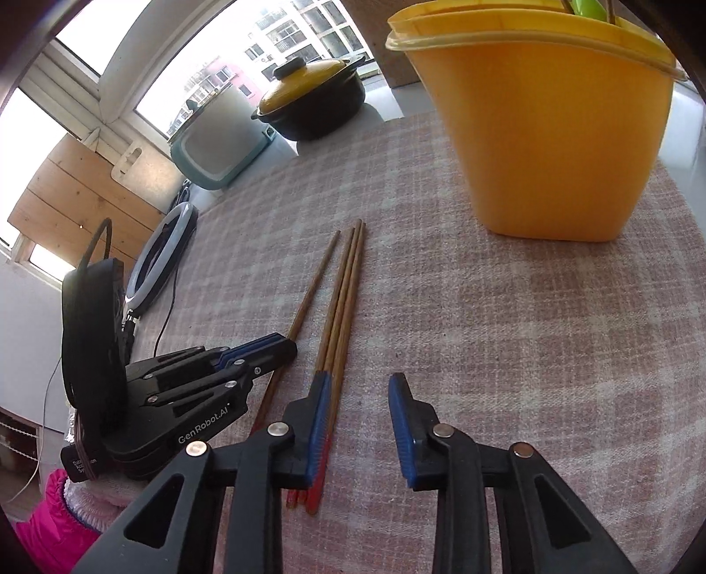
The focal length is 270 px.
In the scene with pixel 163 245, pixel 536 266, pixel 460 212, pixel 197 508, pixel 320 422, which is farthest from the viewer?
pixel 163 245

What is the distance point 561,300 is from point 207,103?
20.49 inches

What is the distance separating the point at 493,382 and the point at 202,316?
11.97 inches

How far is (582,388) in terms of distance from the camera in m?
0.103

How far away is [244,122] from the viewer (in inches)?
14.41

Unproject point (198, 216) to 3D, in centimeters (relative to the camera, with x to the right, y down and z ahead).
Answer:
(-30.2, -17.4, 43.7)

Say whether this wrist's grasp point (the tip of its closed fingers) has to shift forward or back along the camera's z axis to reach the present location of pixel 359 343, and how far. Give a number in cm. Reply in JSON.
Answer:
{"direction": "forward", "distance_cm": 5.0}

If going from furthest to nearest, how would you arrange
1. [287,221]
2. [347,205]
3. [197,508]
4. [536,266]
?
[287,221], [347,205], [536,266], [197,508]

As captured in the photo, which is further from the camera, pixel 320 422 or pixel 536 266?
pixel 536 266

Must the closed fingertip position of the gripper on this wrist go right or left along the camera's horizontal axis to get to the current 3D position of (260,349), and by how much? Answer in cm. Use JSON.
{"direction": "left", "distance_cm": 6.6}

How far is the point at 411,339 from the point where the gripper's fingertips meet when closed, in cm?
5.0

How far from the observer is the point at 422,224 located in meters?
0.193

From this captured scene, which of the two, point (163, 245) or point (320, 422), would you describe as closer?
point (320, 422)

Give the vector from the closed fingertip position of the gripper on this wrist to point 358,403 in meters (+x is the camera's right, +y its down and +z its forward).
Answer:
(0.001, 0.024, 0.034)

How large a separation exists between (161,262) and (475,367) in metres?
0.474

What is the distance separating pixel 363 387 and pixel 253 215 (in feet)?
0.871

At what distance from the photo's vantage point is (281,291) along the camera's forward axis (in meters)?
0.234

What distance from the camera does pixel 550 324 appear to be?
125 mm

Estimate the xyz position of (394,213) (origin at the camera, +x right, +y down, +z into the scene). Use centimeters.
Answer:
(3.1, -7.5, 21.0)

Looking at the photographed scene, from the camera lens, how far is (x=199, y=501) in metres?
0.046

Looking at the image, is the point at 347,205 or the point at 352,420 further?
the point at 347,205

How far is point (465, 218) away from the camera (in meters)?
0.177

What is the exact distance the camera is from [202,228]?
0.395m

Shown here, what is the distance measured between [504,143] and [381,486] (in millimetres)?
189

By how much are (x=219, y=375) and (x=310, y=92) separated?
326mm

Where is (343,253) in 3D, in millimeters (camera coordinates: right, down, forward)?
(-10, -43, 215)

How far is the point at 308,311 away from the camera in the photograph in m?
0.211
